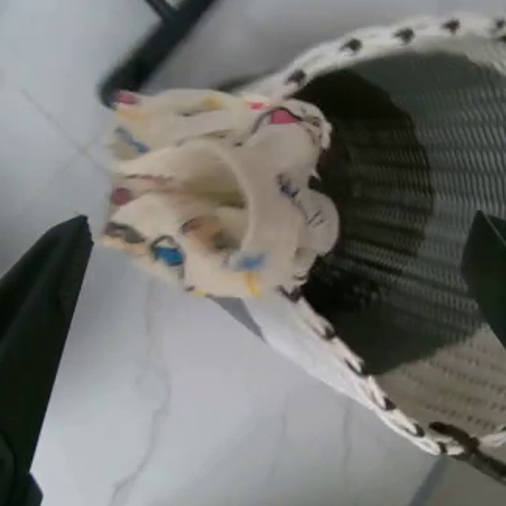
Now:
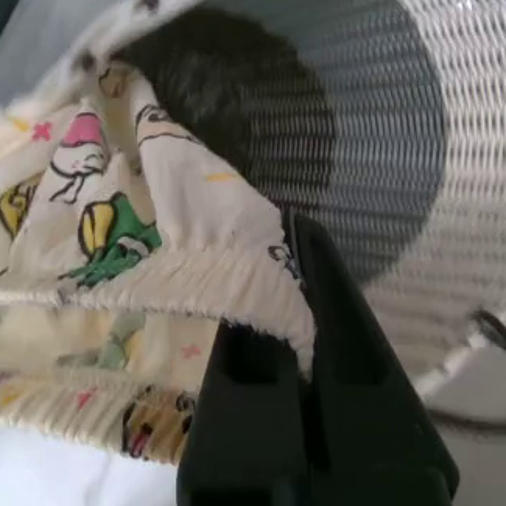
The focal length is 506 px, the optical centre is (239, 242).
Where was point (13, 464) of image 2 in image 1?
[64, 436]
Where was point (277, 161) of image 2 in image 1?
[370, 224]
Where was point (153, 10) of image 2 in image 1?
[352, 52]
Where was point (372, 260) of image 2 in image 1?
[447, 330]
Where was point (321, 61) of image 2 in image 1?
[436, 141]
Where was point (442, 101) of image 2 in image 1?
out of view
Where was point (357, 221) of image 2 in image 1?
[437, 294]
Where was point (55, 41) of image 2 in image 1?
[206, 75]
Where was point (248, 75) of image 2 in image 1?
[363, 140]
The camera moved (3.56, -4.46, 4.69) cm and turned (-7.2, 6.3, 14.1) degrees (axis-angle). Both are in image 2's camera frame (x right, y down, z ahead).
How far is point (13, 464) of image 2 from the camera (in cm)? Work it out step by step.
Same point in image 1: (64, 436)
Lens distortion: small
With the camera's turn undone = (64, 436) rotated by (7.2, -6.3, -14.1) degrees = (55, 415)
Disparity in y = 415 - 464 = -49 px
Pixels from centre = 415 - 242 = 173 px
Depth = (focal length * move down - pixels from centre * move ahead) / disparity = (506 * (-4.46) - 173 * 4.69) / (-49) = (-2256.76 - 811.37) / (-49) = -3068.13 / (-49) = 62.6 cm
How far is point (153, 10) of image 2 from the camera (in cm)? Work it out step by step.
Same point in image 1: (352, 52)
Lens distortion: small
With the camera's turn undone = (352, 52) rotated by (7.2, -6.3, -14.1) degrees = (241, -37)
Disparity in x = 241 - 153 = 88 px
Pixels from centre = 241 - 239 = 2 px
Depth = (focal length * move right - pixels from centre * move ahead) / disparity = (506 * 3.56 - 2 * 4.69) / 88 = (1801.36 - 9.38) / 88 = 1791.98 / 88 = 20.4 cm
